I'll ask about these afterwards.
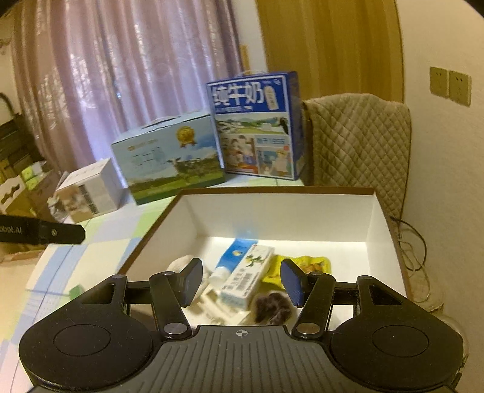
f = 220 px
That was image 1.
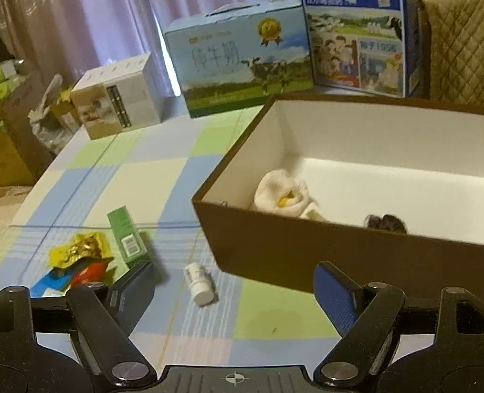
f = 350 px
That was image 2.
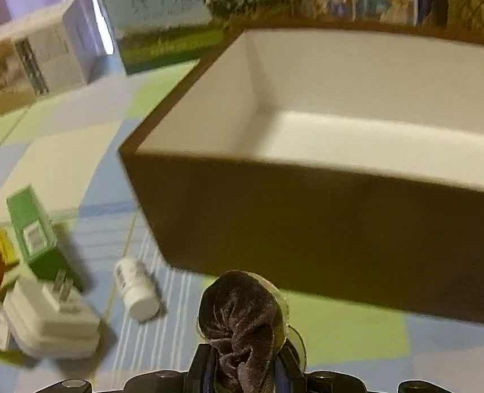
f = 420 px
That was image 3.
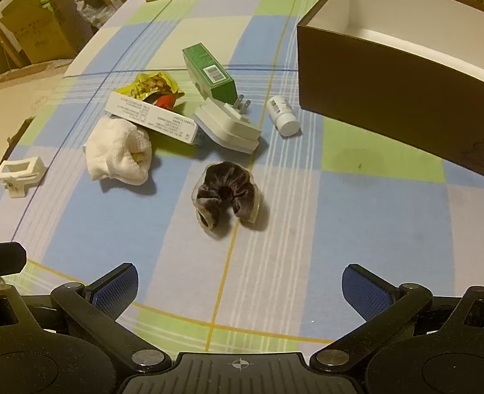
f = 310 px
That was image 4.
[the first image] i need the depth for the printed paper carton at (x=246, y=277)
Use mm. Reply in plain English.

About 312 mm.

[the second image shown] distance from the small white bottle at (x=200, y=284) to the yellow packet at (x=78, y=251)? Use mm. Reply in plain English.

Roughly 216 mm in a straight line.

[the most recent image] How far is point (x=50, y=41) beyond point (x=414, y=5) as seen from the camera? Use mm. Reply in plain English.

It's 661 mm farther away.

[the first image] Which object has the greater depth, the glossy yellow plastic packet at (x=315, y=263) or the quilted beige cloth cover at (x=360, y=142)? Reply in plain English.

Looks like the quilted beige cloth cover.

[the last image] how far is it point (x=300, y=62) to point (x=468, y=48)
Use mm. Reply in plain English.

Roughly 321 mm.

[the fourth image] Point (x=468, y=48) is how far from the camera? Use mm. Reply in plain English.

Close to 371 mm.

